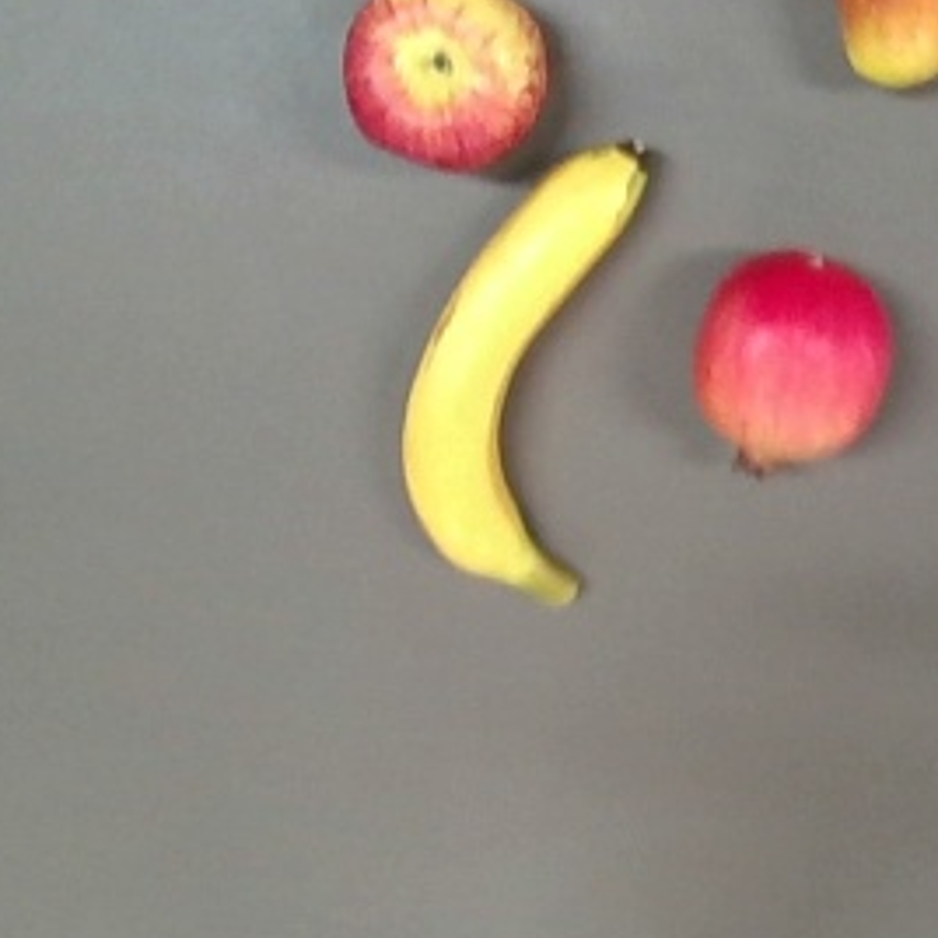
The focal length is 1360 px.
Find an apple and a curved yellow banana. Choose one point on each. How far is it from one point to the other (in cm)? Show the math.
Apple: pixel (442, 50), depth ≈ 47.7 cm
Curved yellow banana: pixel (551, 243), depth ≈ 52.0 cm
Gap in the image plane ≈ 6.9 cm
Depth gap = 52.0 - 47.7 = 4.3 cm
Distance = √(gap in the image plane² + depth gap²) = √(6.9² + 4.3²) = 8.1 cm
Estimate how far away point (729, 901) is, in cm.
63.0
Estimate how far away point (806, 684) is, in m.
0.599
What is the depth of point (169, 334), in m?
0.576
